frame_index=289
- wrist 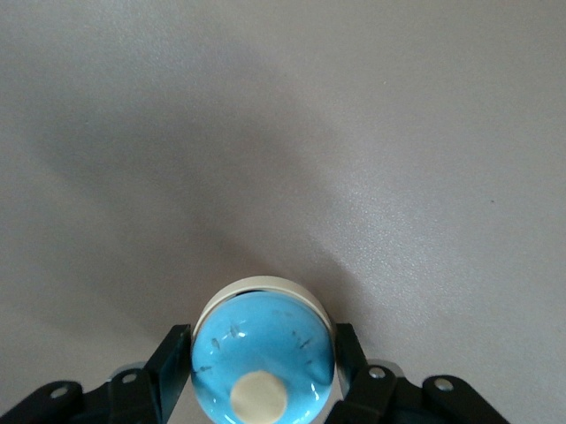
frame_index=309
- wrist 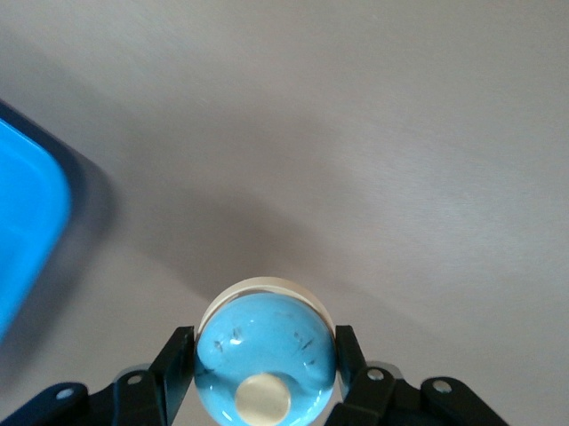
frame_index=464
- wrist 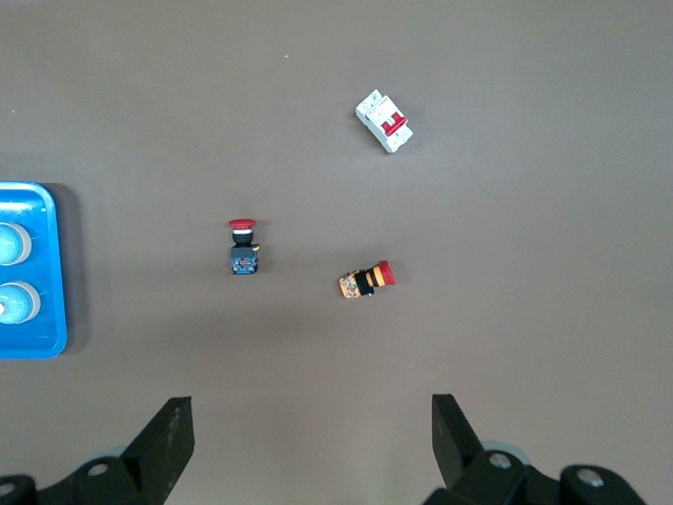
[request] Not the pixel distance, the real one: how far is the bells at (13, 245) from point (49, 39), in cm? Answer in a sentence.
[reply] The distance is about 29.8 cm.
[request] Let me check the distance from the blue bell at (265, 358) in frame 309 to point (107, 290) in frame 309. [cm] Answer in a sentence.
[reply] That's roughly 17.7 cm.
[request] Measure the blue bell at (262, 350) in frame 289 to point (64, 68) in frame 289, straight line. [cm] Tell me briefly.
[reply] 14.1 cm or so.
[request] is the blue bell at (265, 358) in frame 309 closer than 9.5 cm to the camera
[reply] No.
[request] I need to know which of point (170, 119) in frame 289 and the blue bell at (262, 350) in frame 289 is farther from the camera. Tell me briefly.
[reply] Probably point (170, 119) in frame 289.
